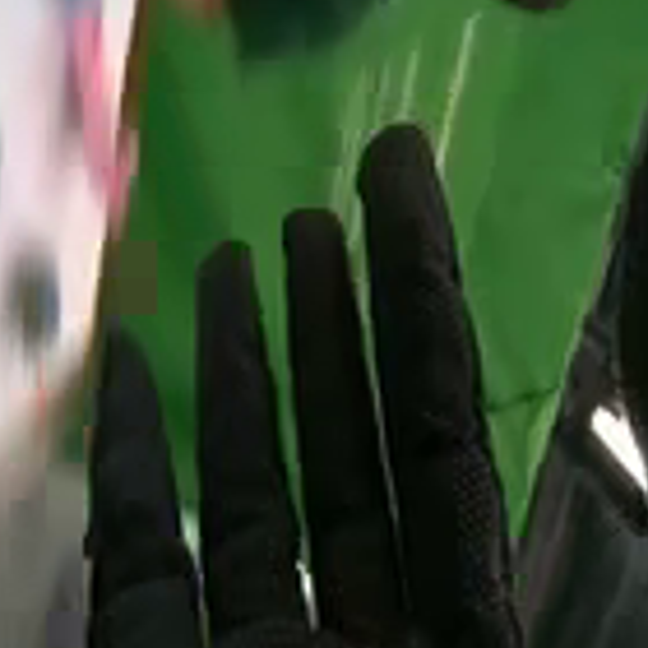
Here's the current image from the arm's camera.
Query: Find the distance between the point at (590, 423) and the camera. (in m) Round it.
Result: About 2.5 metres
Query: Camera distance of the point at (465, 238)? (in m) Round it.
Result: About 1.4 metres
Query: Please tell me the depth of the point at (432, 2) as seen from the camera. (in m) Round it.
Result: About 1.4 metres
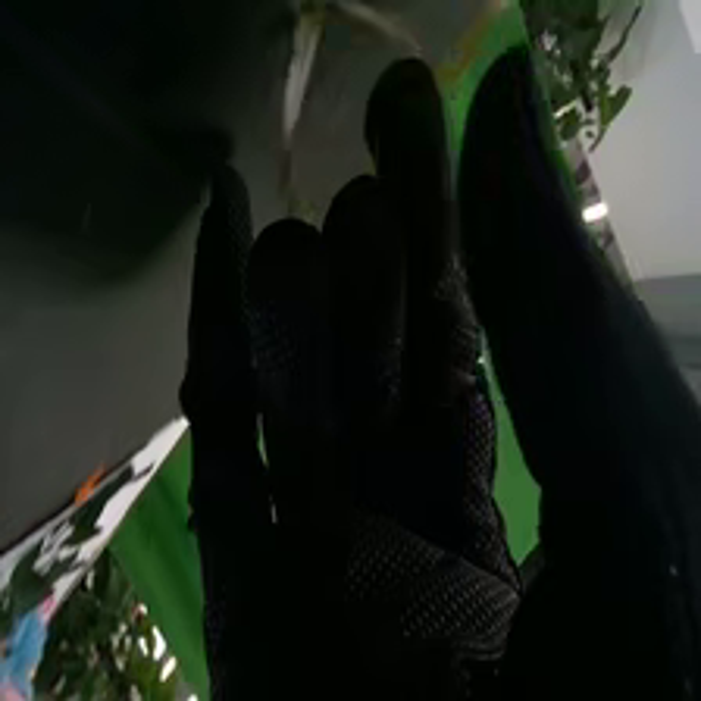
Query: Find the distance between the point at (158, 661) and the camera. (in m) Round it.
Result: About 2.6 metres
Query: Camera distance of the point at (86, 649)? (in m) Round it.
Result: About 2.4 metres
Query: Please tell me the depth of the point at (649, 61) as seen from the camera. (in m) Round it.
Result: About 2.5 metres
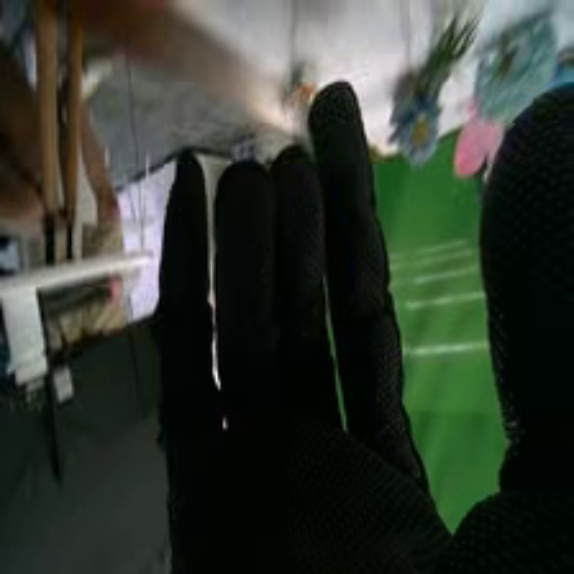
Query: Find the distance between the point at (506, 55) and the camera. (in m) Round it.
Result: About 0.2 metres
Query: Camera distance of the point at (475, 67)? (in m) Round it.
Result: About 0.2 metres
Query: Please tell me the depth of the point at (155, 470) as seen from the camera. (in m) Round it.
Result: About 0.8 metres
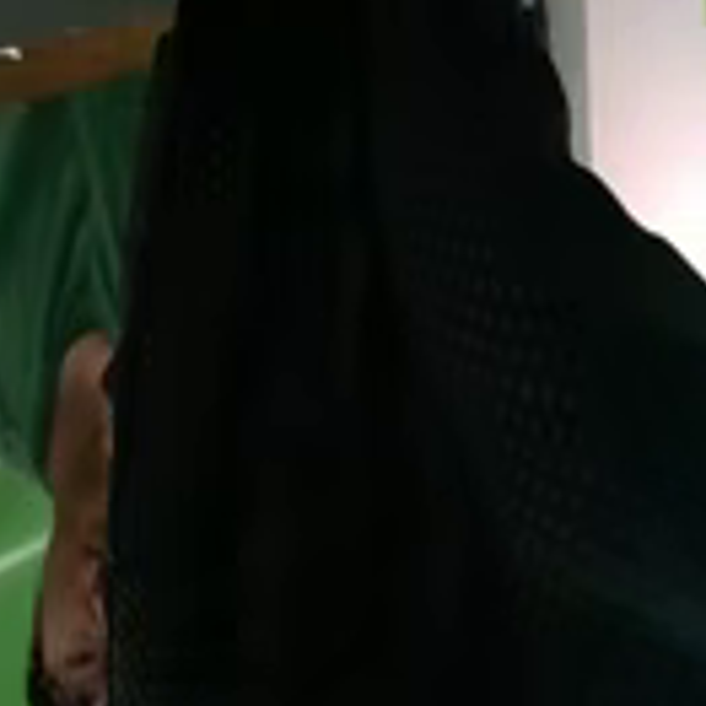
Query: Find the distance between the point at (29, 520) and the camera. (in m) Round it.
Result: About 1.2 metres
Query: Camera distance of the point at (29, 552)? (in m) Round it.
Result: About 1.2 metres
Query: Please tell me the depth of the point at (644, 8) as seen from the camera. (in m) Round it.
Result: About 3.1 metres
